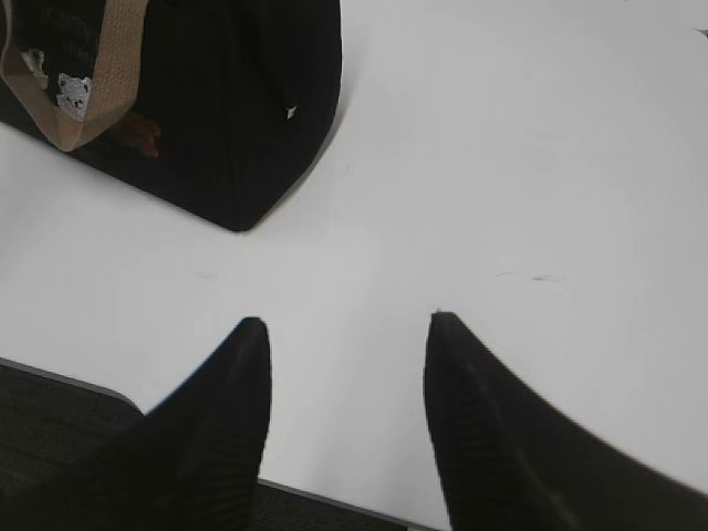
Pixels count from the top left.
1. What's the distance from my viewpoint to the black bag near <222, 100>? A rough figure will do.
About 320 mm.
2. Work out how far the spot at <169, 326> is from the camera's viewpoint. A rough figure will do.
About 353 mm.
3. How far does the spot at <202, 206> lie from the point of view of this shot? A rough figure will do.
About 388 mm.
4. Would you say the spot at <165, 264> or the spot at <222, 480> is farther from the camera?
The spot at <165, 264>.
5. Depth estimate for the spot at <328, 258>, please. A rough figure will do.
About 389 mm.
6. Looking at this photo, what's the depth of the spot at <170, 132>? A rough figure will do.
About 351 mm.
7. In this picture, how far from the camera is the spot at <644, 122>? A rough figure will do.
About 491 mm.
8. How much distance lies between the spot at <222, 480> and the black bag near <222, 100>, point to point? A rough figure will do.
About 277 mm.
